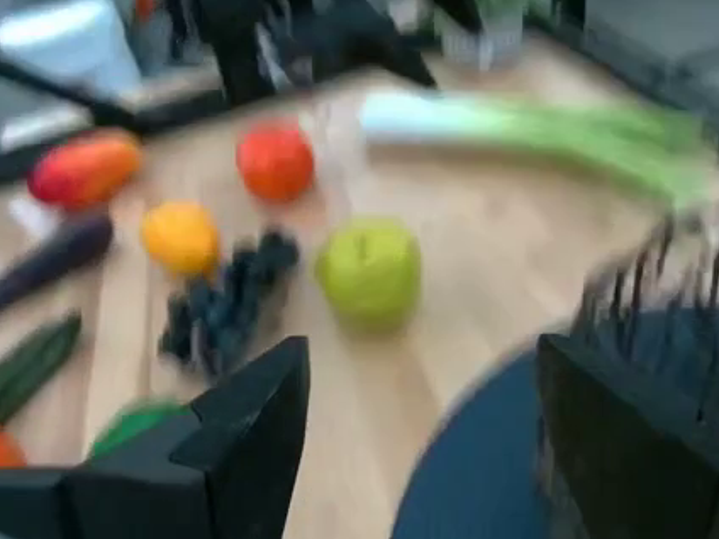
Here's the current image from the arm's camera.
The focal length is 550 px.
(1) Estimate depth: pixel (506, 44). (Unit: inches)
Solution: 23.9 in
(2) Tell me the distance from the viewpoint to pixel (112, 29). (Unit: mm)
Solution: 2040 mm
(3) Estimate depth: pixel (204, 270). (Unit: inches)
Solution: 18.2 in
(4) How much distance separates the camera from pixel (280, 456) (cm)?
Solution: 8.4 cm
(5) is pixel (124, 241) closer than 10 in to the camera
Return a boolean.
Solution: False
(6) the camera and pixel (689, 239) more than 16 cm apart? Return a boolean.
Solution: True
